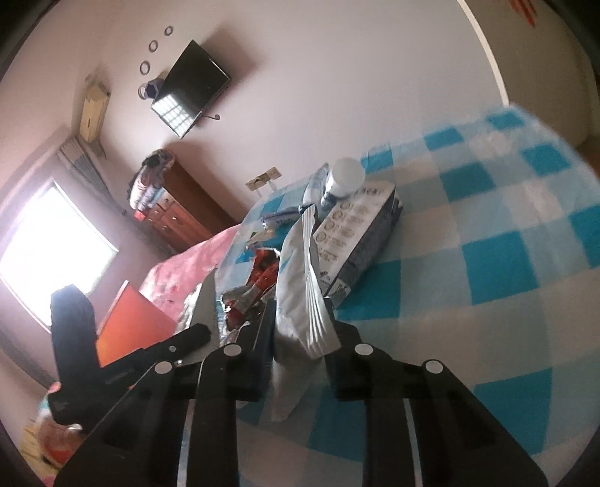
Distance of the point at [149, 174] from the lens?
[A] 337.3 cm
[B] 154.6 cm
[B] 154.6 cm
Determine whether the point at [244, 233] is located at a distance greater than 80 cm from the camera.
[A] No
[B] Yes
[A] No
How far back from the lens is the point at [344, 437]?
[A] 6.4 cm
[B] 11.8 cm
[B] 11.8 cm
the depth at the point at [173, 293]?
[A] 83.0 cm
[B] 121.6 cm
[C] 178.2 cm
[A] 83.0 cm
Identify whichever of the point at [296, 121] and the point at [443, 219] lies farther from the camera.
[A] the point at [443, 219]
[B] the point at [296, 121]
[B] the point at [296, 121]
what is distance between the point at [244, 233] and the point at [173, 293]
[A] 39.3 cm
[B] 91.4 cm
[C] 139.5 cm
[D] 59.9 cm
[D] 59.9 cm
